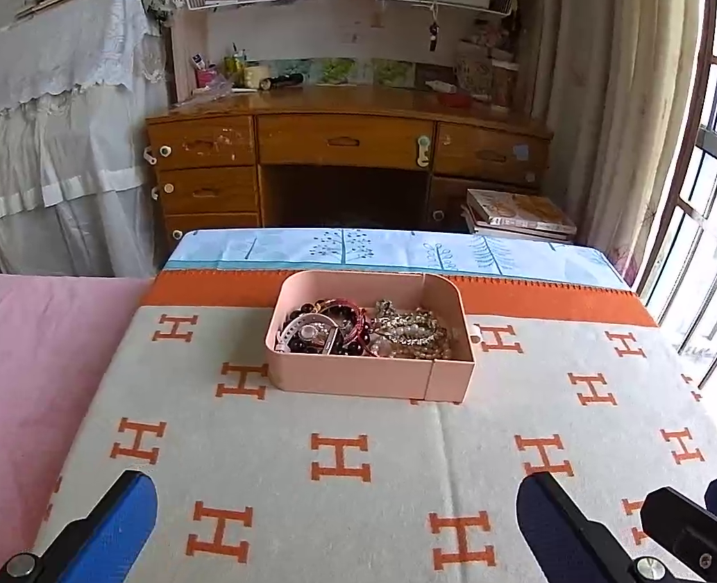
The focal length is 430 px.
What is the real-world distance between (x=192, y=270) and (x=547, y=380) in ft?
1.442

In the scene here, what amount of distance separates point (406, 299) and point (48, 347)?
1.898 ft

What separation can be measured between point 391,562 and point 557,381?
0.811 ft

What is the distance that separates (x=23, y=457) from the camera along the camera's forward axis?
405 mm

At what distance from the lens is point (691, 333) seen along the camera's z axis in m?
0.776

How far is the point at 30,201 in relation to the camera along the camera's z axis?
1100 mm

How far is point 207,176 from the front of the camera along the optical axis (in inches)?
47.65

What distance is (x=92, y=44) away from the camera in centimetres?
100.3

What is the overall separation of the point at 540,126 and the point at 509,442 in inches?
43.54

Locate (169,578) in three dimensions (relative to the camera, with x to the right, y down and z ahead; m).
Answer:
(-0.128, 0.191, 0.220)

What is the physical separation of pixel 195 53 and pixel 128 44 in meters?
0.299

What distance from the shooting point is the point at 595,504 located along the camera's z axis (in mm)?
277

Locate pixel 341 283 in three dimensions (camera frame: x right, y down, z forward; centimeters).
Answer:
(-1.8, -0.9, 45.1)

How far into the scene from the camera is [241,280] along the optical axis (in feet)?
1.665

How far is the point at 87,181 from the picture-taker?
1103 millimetres

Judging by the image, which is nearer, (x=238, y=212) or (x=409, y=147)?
(x=409, y=147)

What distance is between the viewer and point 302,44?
4.726 feet

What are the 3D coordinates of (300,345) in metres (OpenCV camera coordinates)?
(-0.055, 0.051, 0.398)

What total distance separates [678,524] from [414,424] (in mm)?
256

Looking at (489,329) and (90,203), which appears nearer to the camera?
(489,329)

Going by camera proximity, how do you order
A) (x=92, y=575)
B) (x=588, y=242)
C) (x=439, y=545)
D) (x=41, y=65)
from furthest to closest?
1. (x=41, y=65)
2. (x=588, y=242)
3. (x=439, y=545)
4. (x=92, y=575)

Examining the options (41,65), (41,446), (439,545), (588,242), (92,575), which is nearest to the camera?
(92,575)
